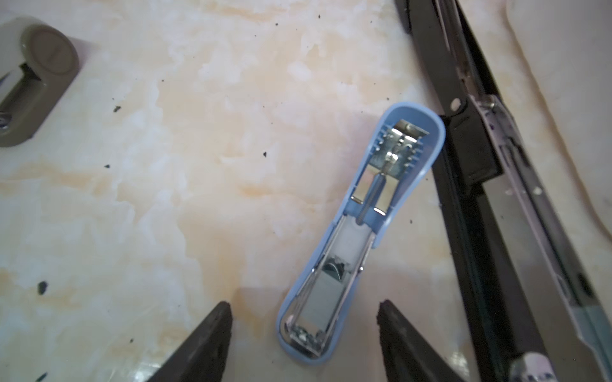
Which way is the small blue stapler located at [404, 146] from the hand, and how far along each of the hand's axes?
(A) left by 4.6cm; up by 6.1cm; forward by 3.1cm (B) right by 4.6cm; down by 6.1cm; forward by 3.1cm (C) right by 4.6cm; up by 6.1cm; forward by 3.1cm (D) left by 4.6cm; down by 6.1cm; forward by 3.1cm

(C)

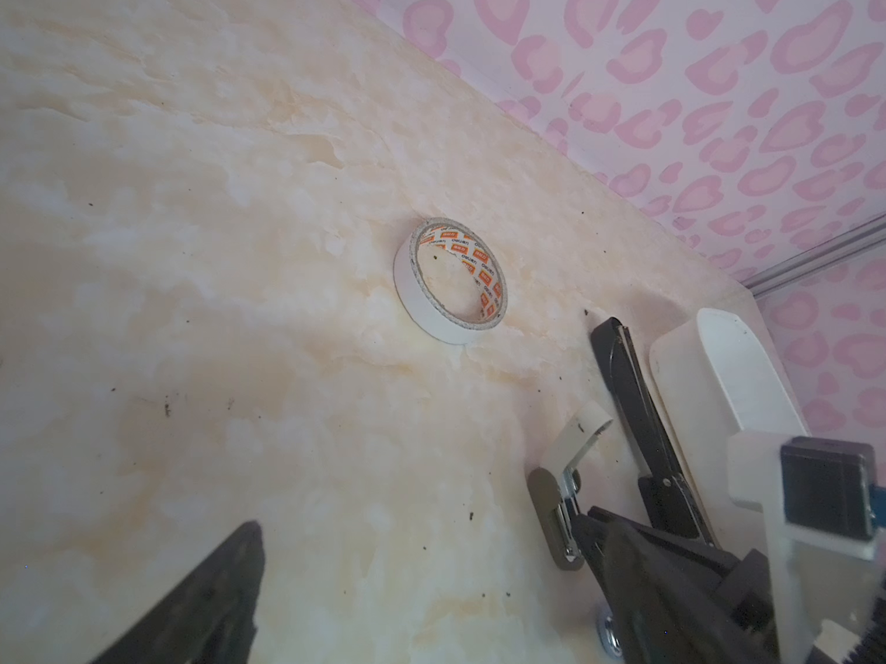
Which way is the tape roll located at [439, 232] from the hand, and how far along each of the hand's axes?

right by 1.1cm; up by 0.6cm; forward by 24.7cm

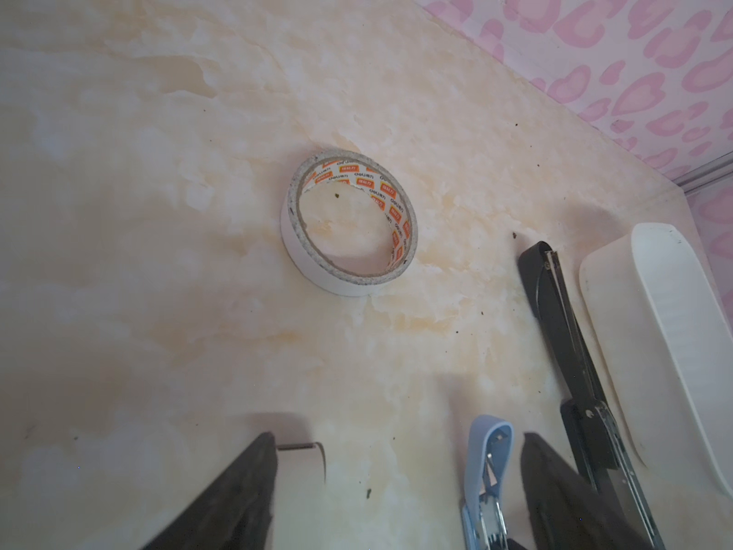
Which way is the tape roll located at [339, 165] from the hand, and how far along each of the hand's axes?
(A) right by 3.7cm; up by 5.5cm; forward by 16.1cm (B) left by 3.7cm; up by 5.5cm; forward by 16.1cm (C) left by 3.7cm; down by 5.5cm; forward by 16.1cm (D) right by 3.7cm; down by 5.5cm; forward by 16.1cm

(B)

